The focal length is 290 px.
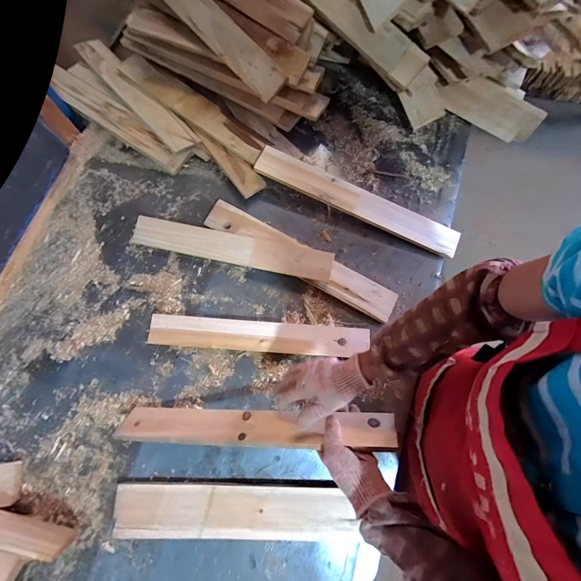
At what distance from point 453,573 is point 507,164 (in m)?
1.731

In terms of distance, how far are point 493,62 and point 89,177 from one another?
101.4 cm

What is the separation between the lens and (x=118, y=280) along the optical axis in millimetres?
686

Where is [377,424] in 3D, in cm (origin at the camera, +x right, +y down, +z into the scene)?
(15.0, 23.2, 50.3)

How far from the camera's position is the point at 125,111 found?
0.758 m

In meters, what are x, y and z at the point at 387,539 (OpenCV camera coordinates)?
(0.127, 0.324, 0.377)

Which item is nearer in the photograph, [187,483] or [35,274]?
[187,483]

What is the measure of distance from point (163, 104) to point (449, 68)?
71.7cm

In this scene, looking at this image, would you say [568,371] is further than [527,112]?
No

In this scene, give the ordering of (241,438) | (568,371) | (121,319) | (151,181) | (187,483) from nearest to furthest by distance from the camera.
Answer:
(568,371)
(241,438)
(187,483)
(121,319)
(151,181)

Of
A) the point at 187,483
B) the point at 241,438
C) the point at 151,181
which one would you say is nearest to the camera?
the point at 241,438

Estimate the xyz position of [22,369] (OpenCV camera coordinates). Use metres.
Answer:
(-0.579, 0.171, 0.628)

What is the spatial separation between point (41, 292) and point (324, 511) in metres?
0.774

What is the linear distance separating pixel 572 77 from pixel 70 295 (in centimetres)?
198.2

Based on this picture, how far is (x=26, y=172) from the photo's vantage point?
536 mm

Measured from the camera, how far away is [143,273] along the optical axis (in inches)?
27.21

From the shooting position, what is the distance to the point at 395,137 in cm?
78.1

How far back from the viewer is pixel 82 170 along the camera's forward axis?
0.747m

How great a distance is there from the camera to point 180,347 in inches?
25.17

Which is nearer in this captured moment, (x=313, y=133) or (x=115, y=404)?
(x=115, y=404)

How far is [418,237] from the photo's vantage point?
0.684 meters

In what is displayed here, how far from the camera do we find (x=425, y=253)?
694 mm

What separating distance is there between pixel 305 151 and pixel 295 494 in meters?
0.794
